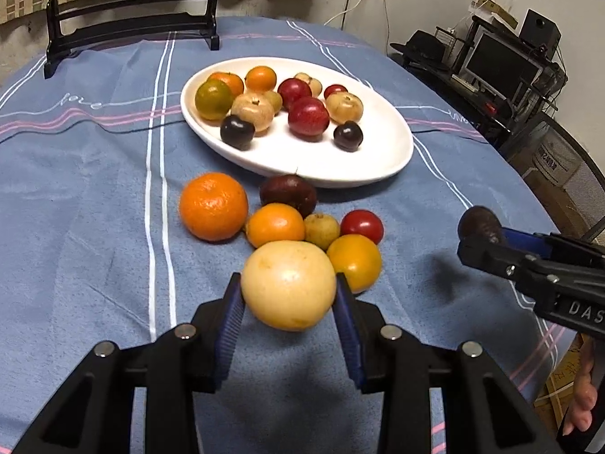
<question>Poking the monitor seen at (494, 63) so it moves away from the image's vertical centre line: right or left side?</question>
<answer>Left.</answer>
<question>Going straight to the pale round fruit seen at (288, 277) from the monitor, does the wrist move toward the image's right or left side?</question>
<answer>Left.</answer>
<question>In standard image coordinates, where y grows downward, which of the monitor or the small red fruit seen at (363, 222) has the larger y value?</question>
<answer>The small red fruit.</answer>
